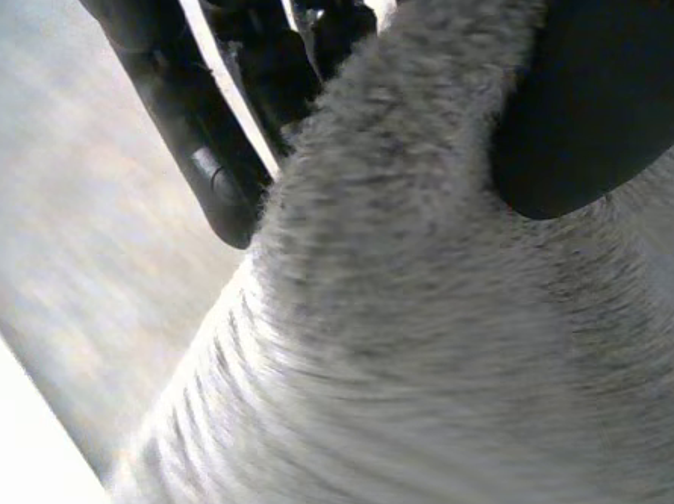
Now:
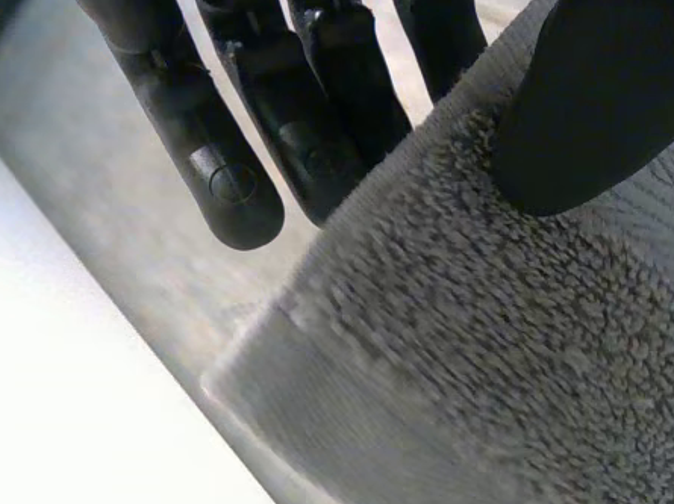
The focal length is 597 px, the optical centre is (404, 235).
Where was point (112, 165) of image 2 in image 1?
[12, 181]
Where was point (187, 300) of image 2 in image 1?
[74, 325]
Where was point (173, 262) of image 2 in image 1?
[64, 285]
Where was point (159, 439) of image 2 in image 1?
[27, 468]
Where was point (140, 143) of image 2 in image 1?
[43, 161]
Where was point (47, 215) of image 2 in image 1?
out of view
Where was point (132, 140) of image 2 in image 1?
[36, 157]
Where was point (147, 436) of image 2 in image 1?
[14, 465]
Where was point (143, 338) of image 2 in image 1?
[24, 361]
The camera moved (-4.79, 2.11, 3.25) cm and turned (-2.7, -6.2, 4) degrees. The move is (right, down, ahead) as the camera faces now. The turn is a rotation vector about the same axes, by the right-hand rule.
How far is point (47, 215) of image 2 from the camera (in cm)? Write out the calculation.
Match in image 1: out of view, so can't triangulate
Depth ≈ 92.1 cm
